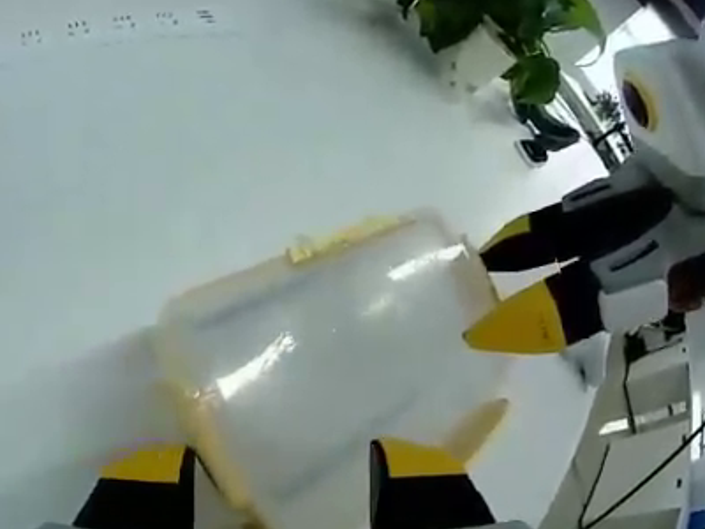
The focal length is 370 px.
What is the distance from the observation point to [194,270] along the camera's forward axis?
0.187m

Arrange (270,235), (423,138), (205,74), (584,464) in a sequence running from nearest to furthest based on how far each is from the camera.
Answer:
1. (270,235)
2. (205,74)
3. (423,138)
4. (584,464)

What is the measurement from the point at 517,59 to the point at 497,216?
0.240m

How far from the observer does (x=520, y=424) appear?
297 millimetres

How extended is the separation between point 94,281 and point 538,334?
21.0 centimetres

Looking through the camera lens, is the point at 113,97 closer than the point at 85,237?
No

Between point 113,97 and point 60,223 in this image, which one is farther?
point 113,97

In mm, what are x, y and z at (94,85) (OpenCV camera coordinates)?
(-173, -128, 190)

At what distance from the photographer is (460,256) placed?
20.0 cm

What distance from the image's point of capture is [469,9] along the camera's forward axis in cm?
39.2

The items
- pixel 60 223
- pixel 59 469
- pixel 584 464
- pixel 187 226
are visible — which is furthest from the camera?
pixel 584 464

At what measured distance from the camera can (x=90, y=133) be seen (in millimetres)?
178

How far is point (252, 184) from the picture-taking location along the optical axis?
232 millimetres

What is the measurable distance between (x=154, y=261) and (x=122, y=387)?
0.068m

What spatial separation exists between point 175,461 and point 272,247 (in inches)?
6.04

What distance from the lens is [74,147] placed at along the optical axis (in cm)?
16.9

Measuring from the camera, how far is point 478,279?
0.204 meters

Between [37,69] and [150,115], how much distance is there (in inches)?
4.15

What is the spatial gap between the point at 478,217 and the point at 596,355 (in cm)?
24.0

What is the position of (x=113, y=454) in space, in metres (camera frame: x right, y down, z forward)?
(-0.105, 0.087, 0.127)

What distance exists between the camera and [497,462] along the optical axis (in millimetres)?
263

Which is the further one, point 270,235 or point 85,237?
point 270,235

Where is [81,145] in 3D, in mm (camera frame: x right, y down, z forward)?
(-159, -74, 172)
